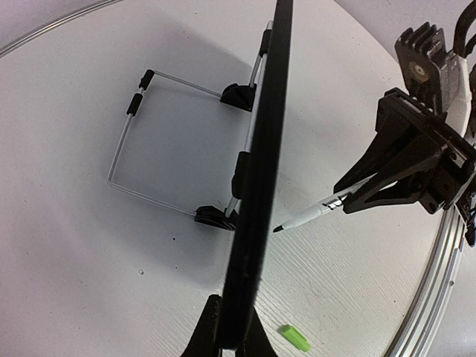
Q: What distance is the green cap @ (290, 331) from the robot's fingertips?
A: Around 20.1 cm, I'd say.
Q: Estimate how far the marker @ (335, 201) sits to the left or right of the gripper tips.
A: For the marker @ (335, 201): 7.2 cm to the right.
